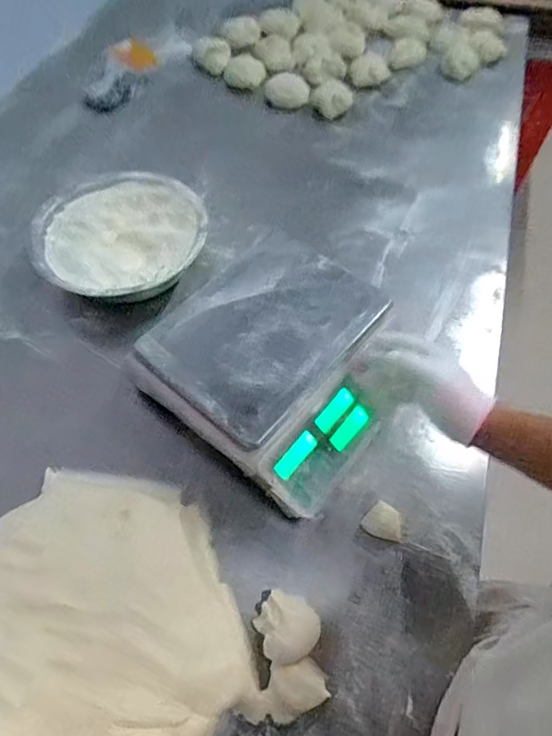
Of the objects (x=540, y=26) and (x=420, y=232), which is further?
(x=540, y=26)

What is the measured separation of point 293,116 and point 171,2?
58.2 cm

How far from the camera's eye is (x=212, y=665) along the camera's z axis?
533mm

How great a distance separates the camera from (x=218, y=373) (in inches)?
24.46

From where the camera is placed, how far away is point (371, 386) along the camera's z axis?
24.43 inches

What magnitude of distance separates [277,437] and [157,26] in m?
1.434

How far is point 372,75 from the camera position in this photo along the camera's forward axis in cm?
129.7

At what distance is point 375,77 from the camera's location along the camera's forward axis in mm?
1287

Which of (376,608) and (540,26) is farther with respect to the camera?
(540,26)

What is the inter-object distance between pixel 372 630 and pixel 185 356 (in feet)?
1.336

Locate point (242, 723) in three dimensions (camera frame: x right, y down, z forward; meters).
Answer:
(-0.037, 0.387, 0.522)

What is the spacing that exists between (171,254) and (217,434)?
1.172 feet

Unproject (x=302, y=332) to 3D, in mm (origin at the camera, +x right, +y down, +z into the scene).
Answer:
(36, -48, 655)

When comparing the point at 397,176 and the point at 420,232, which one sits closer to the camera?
the point at 420,232

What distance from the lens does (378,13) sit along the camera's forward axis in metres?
1.468

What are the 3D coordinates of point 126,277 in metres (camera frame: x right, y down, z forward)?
(-0.249, -0.150, 0.799)

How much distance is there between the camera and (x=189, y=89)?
1263mm

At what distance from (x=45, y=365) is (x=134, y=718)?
1.690 feet

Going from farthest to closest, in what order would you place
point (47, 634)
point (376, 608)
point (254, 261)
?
1. point (254, 261)
2. point (376, 608)
3. point (47, 634)

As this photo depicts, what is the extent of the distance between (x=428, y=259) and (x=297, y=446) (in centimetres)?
47.7

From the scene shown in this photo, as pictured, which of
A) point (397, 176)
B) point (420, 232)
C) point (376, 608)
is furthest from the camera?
point (397, 176)

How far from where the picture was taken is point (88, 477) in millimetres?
648

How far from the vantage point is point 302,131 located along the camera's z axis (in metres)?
1.148
